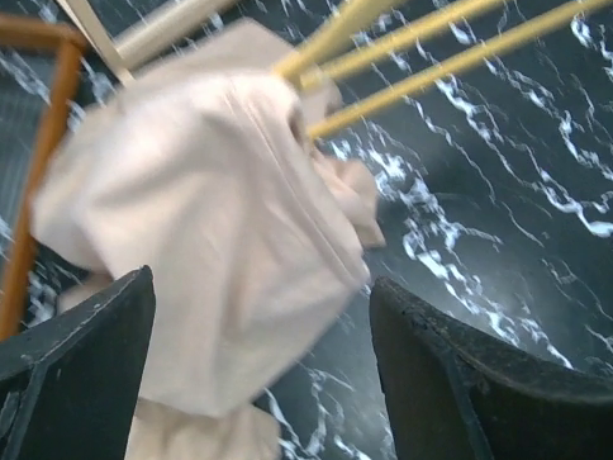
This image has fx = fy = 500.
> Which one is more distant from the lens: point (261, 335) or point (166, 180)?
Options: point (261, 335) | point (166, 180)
point (261, 335)
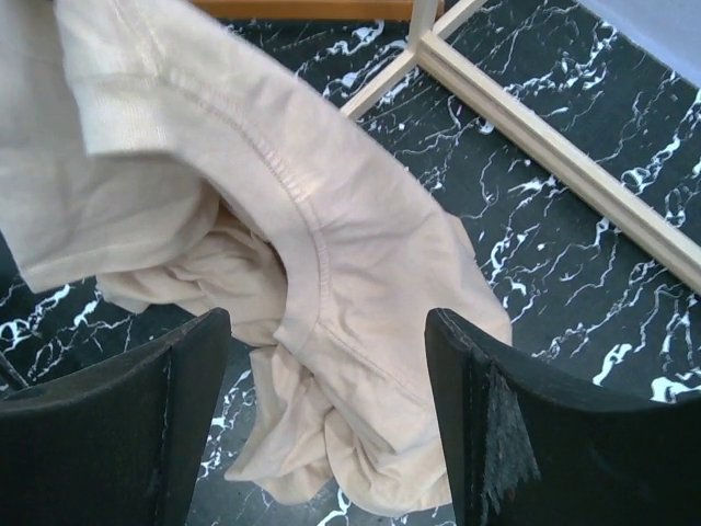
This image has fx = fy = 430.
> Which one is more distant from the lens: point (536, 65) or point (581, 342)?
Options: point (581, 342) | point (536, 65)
point (536, 65)
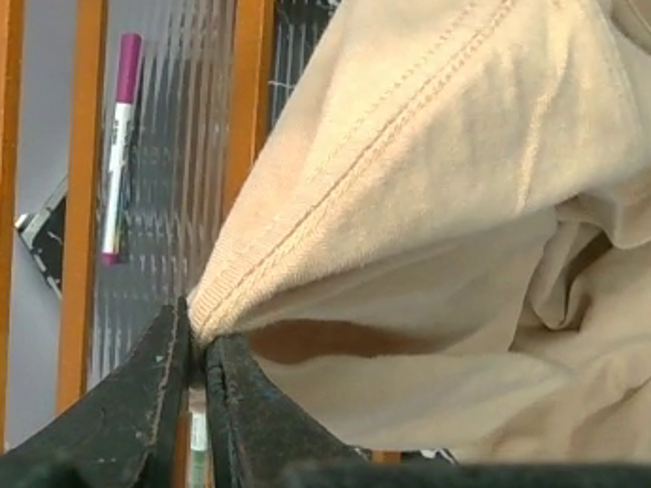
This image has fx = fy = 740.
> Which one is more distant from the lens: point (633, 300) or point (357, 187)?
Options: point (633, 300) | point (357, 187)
point (633, 300)
